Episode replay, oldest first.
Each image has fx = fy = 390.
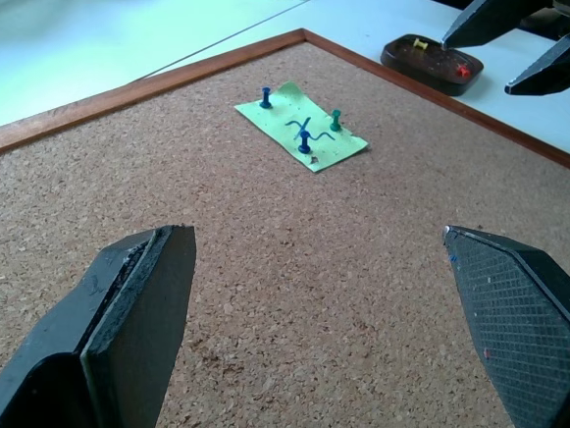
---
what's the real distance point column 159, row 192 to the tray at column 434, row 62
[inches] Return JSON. {"value_in": 12.0}
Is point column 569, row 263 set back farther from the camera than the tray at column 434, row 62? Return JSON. {"value": false}
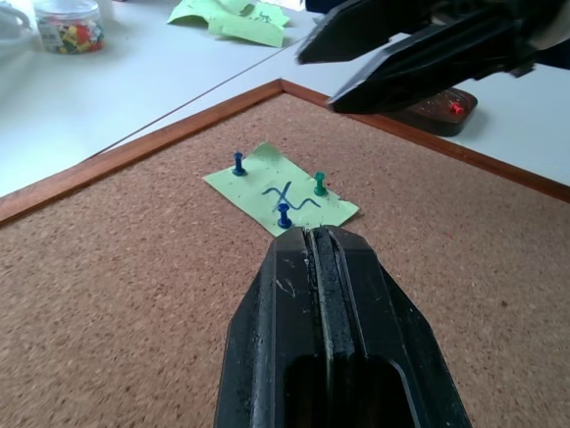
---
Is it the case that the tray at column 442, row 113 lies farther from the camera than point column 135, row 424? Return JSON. {"value": true}
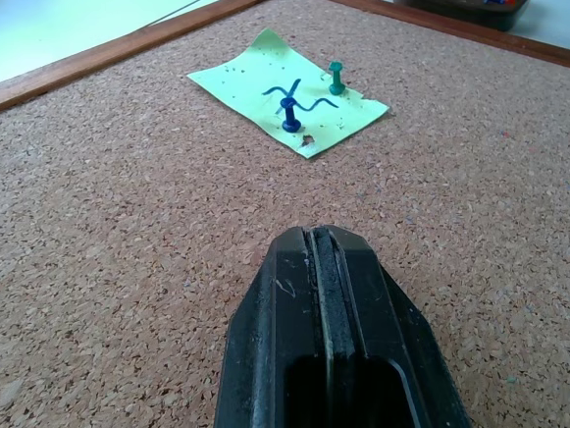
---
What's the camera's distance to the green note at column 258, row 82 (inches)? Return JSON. {"value_in": 7.0}
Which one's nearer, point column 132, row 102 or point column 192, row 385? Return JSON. {"value": "point column 192, row 385"}
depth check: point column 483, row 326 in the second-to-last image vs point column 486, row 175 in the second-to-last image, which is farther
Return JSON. {"value": "point column 486, row 175 in the second-to-last image"}
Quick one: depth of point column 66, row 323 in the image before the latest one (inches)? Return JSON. {"value_in": 5.7}
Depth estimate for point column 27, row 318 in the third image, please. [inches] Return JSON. {"value_in": 3.8}
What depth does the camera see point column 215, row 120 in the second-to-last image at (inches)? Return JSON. {"value_in": 11.0}
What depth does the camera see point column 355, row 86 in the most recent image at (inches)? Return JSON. {"value_in": 7.2}
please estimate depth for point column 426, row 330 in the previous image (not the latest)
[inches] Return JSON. {"value_in": 2.6}
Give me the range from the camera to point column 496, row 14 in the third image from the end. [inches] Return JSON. {"value_in": 8.7}
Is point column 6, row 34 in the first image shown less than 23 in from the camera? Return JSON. {"value": true}
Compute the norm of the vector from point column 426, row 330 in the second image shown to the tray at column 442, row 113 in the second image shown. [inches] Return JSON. {"value_in": 12.1}
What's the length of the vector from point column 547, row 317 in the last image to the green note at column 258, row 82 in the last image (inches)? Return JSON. {"value_in": 5.6}
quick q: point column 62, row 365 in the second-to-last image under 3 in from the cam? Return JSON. {"value": false}
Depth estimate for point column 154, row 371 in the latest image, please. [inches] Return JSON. {"value_in": 3.5}
